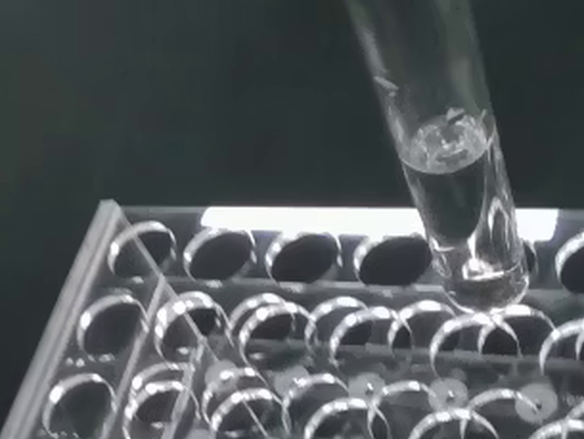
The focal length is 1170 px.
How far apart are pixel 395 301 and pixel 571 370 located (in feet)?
0.18

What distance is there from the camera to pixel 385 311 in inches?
13.94

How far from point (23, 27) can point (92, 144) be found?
0.318 feet

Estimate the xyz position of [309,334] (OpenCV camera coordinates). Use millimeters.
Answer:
(5, 35, 354)

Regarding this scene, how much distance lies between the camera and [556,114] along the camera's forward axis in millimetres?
395

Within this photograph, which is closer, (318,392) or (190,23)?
(318,392)

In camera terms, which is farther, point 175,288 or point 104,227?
point 175,288

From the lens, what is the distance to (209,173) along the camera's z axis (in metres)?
0.43

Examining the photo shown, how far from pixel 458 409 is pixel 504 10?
0.17 metres

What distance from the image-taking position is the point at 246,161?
1.391 ft

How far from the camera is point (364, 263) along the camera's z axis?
371 mm

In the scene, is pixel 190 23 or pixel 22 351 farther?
pixel 190 23

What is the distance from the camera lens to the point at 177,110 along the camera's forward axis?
17.86 inches

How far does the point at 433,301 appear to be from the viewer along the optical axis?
35.1 cm

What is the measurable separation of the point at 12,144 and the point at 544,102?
20.9 cm

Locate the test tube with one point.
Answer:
[437,96]

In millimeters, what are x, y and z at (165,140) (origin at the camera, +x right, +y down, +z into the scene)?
(-48, -30, 445)

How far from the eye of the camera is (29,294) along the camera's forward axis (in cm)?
41.3
